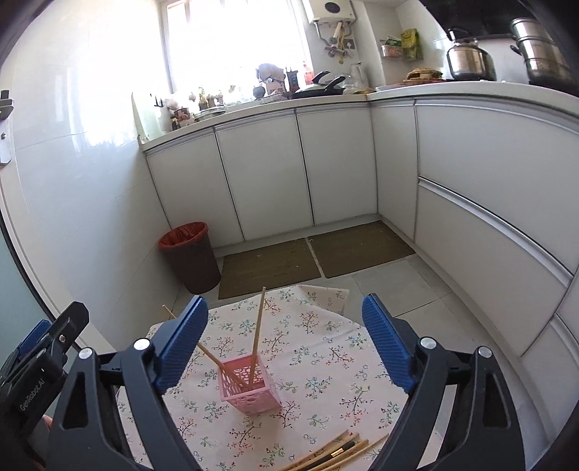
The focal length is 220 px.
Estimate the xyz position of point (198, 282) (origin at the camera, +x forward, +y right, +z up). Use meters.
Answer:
(1.035, -0.435, -0.213)

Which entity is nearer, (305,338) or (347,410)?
(347,410)

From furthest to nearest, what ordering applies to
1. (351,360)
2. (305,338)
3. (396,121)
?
(396,121), (305,338), (351,360)

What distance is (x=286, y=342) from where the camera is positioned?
44.8 cm

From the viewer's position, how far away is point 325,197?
1.20 meters

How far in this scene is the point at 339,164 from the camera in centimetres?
111.7

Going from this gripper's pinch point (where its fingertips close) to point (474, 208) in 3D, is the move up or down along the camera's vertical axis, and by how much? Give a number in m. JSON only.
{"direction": "up", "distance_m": 0.135}

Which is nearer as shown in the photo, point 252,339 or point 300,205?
point 252,339

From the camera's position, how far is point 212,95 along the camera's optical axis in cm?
135.2

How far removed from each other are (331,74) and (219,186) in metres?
0.96

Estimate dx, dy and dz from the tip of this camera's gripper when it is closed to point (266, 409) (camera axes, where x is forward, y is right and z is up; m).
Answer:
(0.180, -0.036, -0.261)

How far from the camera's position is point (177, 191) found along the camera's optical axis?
1.07m

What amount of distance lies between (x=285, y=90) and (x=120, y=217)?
1281 millimetres

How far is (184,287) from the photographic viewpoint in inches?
44.11

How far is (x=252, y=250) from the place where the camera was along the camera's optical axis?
1324 mm

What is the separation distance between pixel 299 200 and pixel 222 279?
0.58 meters

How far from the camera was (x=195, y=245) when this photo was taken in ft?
3.10

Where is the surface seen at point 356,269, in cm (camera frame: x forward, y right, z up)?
(101.0, 33.5, -14.0)

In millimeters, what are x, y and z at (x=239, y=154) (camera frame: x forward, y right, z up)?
(1031, -231, 422)

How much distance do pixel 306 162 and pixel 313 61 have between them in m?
0.95

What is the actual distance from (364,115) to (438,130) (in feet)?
1.70

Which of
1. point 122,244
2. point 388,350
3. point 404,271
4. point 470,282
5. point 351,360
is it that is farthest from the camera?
point 404,271

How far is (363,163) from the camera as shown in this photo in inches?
44.24

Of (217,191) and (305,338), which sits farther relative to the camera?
(217,191)

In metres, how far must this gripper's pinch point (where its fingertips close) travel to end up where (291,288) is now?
0.45

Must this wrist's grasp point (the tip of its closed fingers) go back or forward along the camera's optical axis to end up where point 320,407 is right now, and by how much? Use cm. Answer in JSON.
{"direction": "forward", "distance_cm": 17.5}

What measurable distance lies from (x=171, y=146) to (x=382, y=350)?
1.19 meters
